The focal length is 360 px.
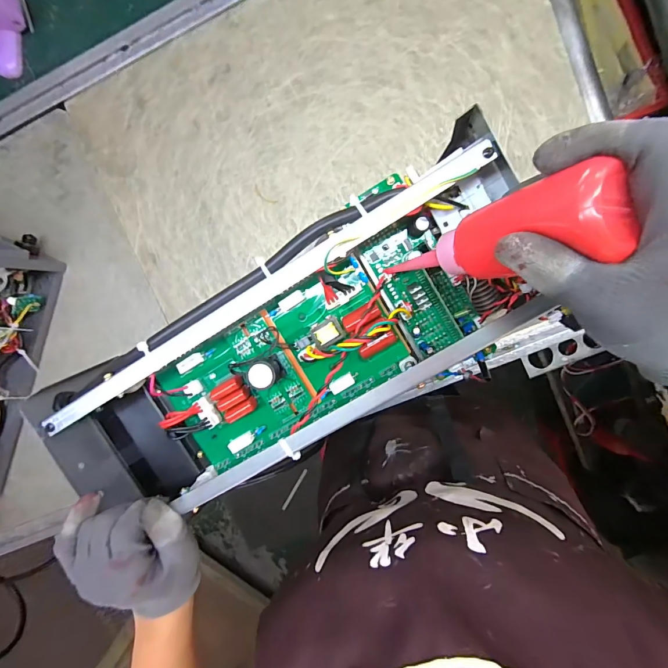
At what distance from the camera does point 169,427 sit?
31.1 cm

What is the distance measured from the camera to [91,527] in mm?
277

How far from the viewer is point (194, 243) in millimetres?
569

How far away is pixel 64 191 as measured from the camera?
572 millimetres

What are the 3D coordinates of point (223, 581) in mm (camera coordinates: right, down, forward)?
(-447, 1005, 1444)

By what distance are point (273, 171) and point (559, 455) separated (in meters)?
1.192

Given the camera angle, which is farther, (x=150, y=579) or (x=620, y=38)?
(x=620, y=38)

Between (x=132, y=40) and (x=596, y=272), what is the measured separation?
27.81 inches

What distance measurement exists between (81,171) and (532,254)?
67.7 cm

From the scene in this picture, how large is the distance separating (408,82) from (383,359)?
440 millimetres

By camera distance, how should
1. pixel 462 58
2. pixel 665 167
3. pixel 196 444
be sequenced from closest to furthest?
pixel 665 167 → pixel 196 444 → pixel 462 58

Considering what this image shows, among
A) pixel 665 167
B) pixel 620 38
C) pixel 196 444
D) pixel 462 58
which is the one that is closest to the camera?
pixel 665 167

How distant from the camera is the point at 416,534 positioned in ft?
0.778

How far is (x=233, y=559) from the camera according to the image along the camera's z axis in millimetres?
1488

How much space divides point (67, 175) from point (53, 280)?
17.0 cm

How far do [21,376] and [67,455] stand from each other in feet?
1.607

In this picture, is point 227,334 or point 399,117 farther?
point 399,117

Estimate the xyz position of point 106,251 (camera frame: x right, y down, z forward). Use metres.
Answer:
(-0.372, -0.134, 0.580)

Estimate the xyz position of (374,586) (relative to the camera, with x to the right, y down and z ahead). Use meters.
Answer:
(0.024, 0.151, 0.211)

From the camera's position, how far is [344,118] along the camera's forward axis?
1.718ft

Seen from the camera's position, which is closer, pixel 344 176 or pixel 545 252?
pixel 545 252

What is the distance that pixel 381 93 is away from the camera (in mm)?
514

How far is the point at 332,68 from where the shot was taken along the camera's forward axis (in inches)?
20.29
